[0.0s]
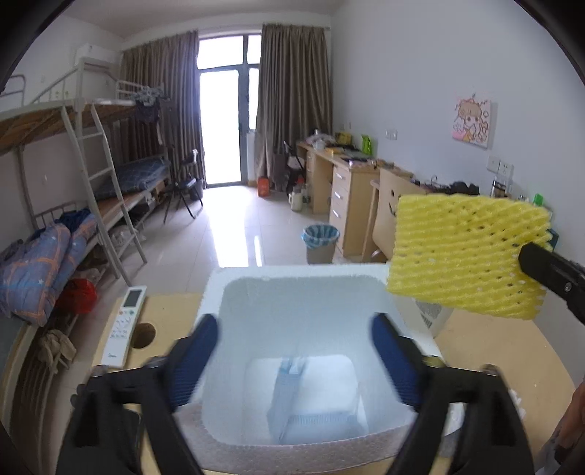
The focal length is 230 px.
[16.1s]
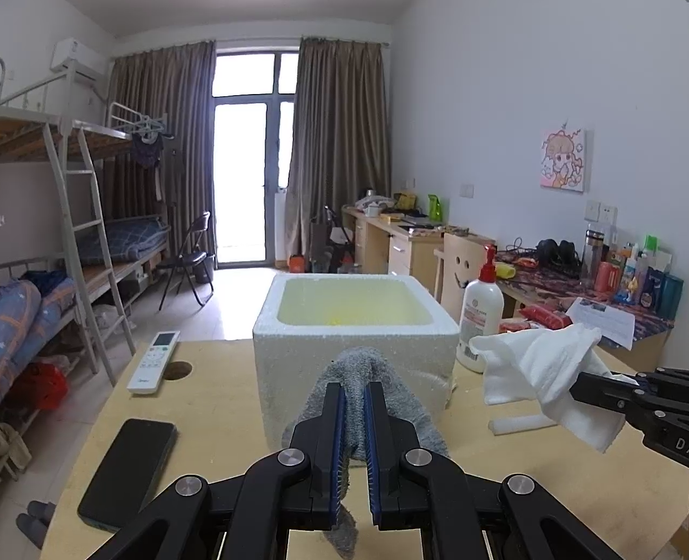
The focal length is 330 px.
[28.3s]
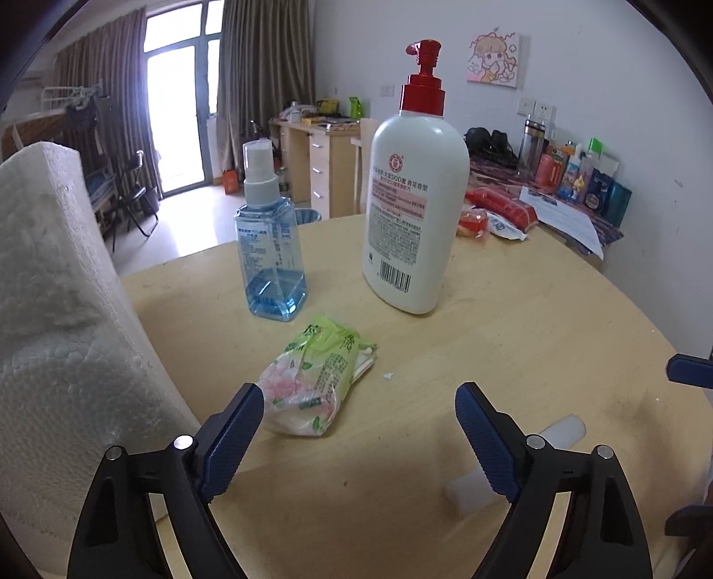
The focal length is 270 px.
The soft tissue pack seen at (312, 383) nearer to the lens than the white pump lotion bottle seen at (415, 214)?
yes
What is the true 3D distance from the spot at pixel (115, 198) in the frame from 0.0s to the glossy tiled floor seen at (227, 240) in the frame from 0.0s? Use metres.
1.40 metres
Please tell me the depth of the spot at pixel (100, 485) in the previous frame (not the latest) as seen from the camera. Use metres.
0.23 metres
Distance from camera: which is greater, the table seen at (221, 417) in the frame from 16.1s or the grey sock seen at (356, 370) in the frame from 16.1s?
the table
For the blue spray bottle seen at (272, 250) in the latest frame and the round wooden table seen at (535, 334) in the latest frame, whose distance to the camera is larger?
the round wooden table
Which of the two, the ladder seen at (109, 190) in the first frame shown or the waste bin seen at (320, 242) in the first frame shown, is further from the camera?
the ladder
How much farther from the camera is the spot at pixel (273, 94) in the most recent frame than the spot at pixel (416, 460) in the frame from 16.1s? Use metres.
2.26 metres
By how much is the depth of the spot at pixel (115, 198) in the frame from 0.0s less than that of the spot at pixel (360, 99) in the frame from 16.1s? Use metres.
1.63 metres
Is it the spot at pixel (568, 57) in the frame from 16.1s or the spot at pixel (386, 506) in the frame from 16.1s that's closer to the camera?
the spot at pixel (386, 506) in the frame from 16.1s
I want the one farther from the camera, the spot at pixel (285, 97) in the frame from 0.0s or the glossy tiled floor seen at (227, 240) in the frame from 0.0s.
the spot at pixel (285, 97) in the frame from 0.0s
